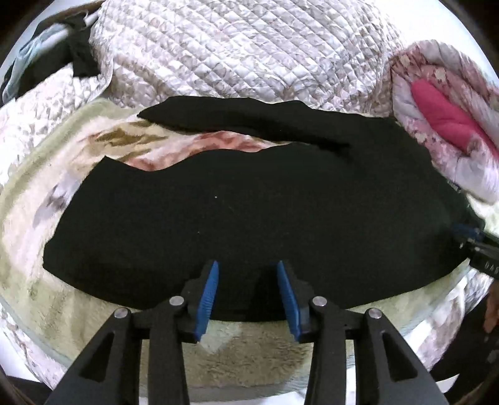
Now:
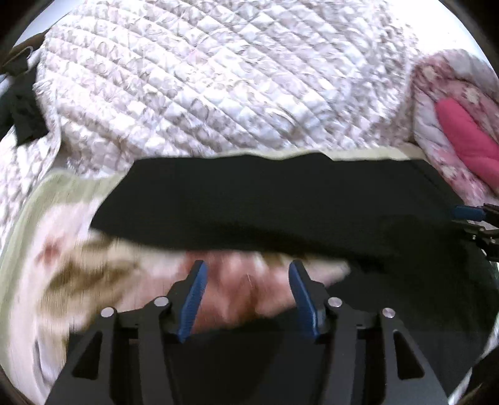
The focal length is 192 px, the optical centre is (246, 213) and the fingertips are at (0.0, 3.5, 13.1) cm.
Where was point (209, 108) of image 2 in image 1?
[226, 69]
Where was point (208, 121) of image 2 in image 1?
[225, 78]
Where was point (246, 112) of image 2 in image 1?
[252, 75]
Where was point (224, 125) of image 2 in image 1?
[236, 82]
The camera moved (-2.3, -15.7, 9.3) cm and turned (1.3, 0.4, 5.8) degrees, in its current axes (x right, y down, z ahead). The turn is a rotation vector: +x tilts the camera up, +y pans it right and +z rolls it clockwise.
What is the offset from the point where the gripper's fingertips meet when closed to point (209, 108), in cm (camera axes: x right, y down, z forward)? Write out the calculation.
Match in image 1: (226, 69)
Lens distortion: too large to triangulate
Depth by eye ~ 27.7 cm
Right of the camera ~ -6.2 cm
Down from the camera ~ -17.3 cm
Offset = (right, down, depth) - fingertips = (-6.2, -17.3, 27.7) - (0.0, 3.5, 13.1) = (-6.2, -20.8, 14.6) cm
Between the fingers? no
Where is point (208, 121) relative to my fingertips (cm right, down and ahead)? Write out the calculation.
Match in image 1: (225, 78)
Lens distortion: too large to triangulate
Depth by eye ~ 29.0 cm
Right of the camera ~ -6.3 cm
Down from the camera ~ -15.4 cm
Offset = (right, down, depth) - fingertips = (-6.3, -15.4, 29.0) - (0.0, 3.5, 13.1) = (-6.3, -18.9, 15.9) cm
Between the fingers? no
